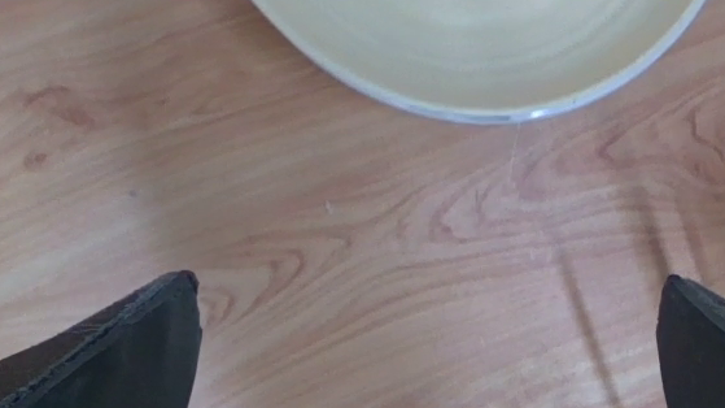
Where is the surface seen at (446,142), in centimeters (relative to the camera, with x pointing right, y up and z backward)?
(3.3, 2.3, -32.0)

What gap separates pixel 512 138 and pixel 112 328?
231 mm

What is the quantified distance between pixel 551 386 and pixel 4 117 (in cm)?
22.6

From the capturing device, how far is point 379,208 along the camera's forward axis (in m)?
0.318

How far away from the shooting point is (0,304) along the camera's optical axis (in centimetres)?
30.1

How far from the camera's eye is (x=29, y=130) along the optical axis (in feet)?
0.977

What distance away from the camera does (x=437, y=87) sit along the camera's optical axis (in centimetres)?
28.8

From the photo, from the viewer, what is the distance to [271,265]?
31.4 centimetres

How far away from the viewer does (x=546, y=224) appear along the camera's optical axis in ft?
1.077

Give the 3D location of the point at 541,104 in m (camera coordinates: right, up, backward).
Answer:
(0.064, 0.035, -0.293)

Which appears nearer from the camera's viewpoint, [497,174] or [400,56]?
[400,56]

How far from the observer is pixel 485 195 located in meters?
0.324

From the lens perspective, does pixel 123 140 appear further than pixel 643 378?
No

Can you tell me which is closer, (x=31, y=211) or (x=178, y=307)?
(x=178, y=307)

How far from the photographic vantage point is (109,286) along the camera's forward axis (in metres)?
0.306

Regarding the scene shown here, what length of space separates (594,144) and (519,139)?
32mm

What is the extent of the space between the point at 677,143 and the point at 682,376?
0.224 metres

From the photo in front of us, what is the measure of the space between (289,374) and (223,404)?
0.026m

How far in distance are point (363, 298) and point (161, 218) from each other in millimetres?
79

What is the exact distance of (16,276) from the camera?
0.301m

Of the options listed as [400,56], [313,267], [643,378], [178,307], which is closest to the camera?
[178,307]

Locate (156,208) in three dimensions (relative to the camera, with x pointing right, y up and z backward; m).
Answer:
(-0.072, -0.002, -0.306)

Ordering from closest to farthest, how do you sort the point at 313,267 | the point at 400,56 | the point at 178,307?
1. the point at 178,307
2. the point at 400,56
3. the point at 313,267
